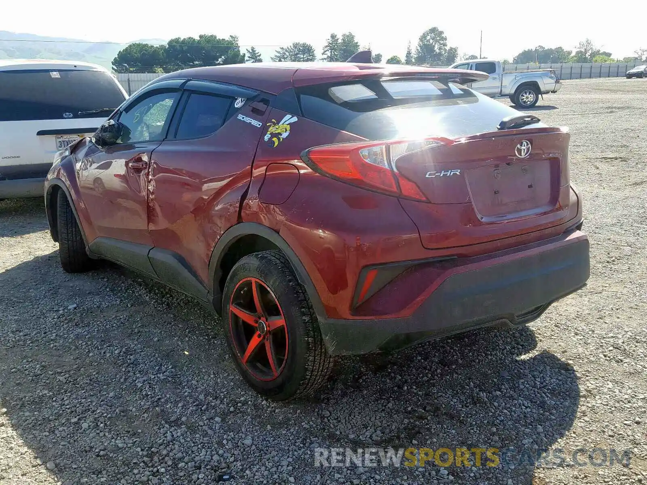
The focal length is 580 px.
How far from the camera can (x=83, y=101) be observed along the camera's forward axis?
23.5 feet

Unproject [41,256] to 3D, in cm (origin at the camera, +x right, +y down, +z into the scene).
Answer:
(-277, 14, 569)

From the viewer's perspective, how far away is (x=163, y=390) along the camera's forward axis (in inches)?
125

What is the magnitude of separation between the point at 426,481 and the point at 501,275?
94cm

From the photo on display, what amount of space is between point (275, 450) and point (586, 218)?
188 inches

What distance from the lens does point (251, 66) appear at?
3.47m

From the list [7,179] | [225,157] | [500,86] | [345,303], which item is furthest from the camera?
[500,86]

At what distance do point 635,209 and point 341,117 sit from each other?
486 centimetres

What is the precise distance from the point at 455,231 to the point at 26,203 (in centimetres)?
732

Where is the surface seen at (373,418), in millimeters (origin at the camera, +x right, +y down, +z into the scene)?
(250, 873, 2873)

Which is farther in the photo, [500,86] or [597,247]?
[500,86]

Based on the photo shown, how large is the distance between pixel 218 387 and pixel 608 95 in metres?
25.9

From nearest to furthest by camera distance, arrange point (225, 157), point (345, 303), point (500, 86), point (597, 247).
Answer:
1. point (345, 303)
2. point (225, 157)
3. point (597, 247)
4. point (500, 86)

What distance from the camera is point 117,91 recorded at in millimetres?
7480

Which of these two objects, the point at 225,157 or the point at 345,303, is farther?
the point at 225,157

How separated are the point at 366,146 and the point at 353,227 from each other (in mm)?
358

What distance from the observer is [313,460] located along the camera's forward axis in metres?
2.59

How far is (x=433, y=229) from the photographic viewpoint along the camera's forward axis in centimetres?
249

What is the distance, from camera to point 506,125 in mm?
2779

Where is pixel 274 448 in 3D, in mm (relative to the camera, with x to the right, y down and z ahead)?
(-224, 950, 2668)

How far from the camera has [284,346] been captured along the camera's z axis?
2932 millimetres

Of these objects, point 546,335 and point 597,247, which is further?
point 597,247

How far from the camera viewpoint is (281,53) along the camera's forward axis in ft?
177
